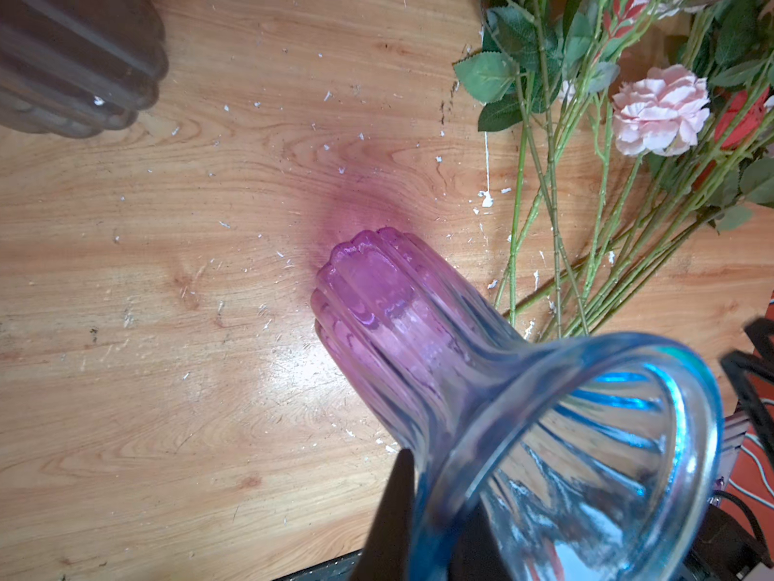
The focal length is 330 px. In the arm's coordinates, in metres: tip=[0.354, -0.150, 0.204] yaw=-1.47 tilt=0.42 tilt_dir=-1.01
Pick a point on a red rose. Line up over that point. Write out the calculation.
Red rose: at (753, 119)
Going straight down, the gripper lands at: (336, 281)
Offset right in the picture ~ 0.400 m
Offset up in the picture ~ 0.128 m
Picture right, in the arm's axes = (cos(yaw), sin(yaw)) = (cos(-1.47), sin(-1.47)) = (0.101, -0.995)
Picture up, in the arm's axes = (-sin(yaw), cos(yaw)) = (0.995, 0.101)
Move = offset right * picture right + offset up * picture up = 0.400 * (0.101, -0.995) + 0.128 * (0.995, 0.101) = (0.168, -0.385) m
Goal = tip + move = (0.354, -0.150) + (0.168, -0.385) = (0.522, -0.535) m
Length of the move = sqrt(0.168**2 + (-0.385)**2) = 0.420 m
Lined up before moving (within 0.02 m)? 0.420 >= 0.02, so no
